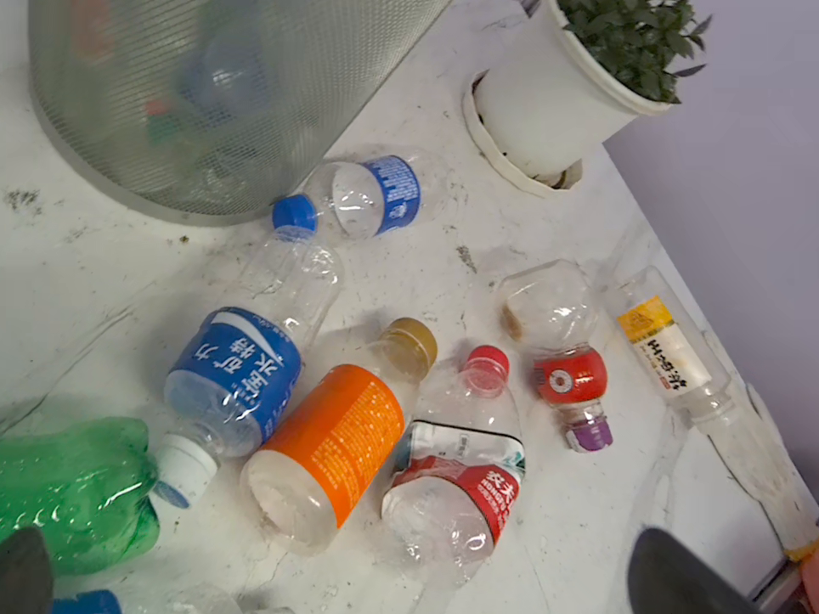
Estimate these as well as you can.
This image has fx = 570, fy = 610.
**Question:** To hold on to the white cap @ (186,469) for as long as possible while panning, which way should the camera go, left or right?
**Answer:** Left

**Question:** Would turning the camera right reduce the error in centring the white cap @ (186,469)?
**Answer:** No

